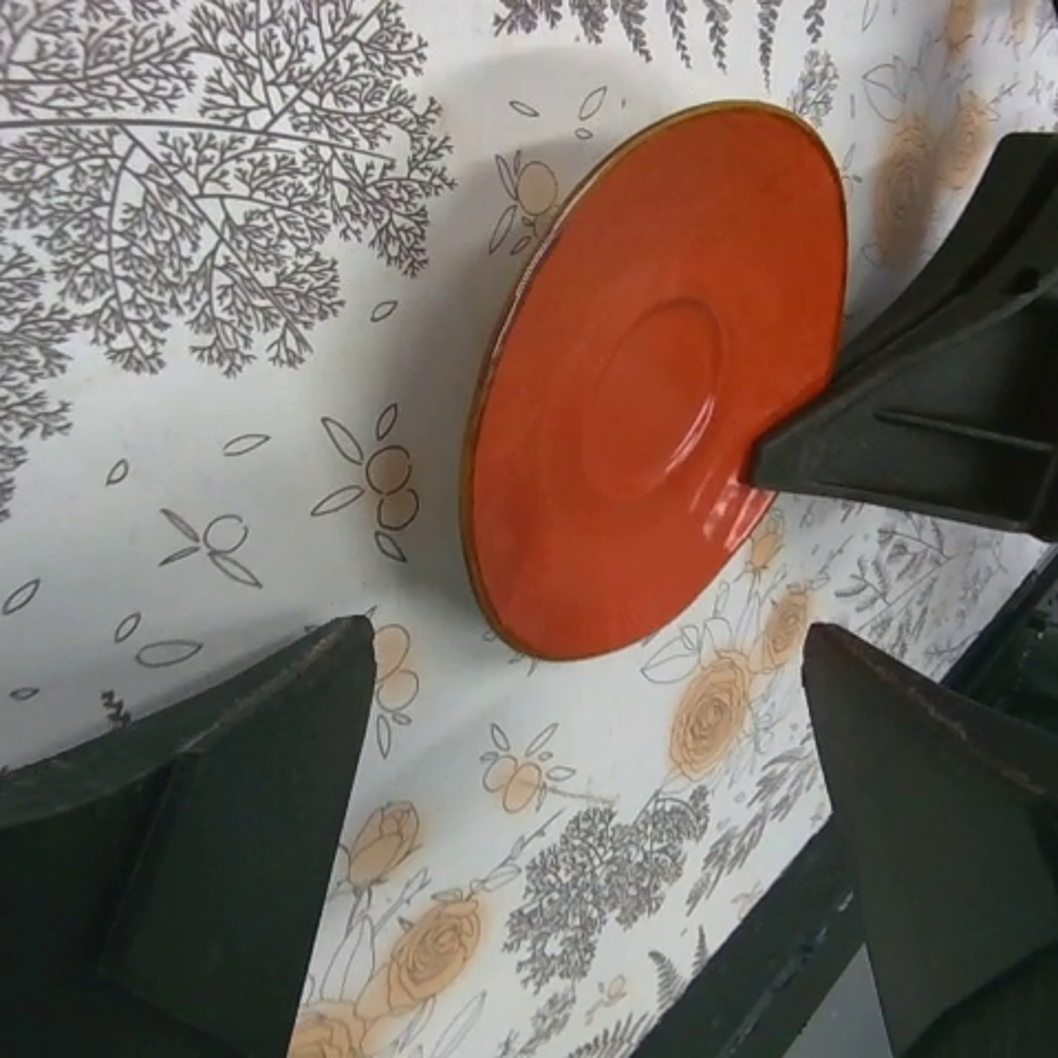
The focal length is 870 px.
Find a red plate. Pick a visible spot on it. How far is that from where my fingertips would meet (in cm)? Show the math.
Where the fingertips would meet: pixel (587, 642), depth ~ 14.9 cm
Red plate: pixel (673, 318), depth ~ 17.7 cm
Forward = object depth - fingertip depth = 17.7 - 14.9 = 2.8 cm
Right of the fingertips ~ 1.7 cm
Down from the fingertips ~ -6.3 cm
Distance = sqrt(forward**2 + right**2 + down**2) = sqrt(2.8**2 + 1.7**2 + (-6.3)**2) = 7.1 cm
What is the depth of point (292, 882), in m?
0.112
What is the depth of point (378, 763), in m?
0.175
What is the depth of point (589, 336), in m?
0.159
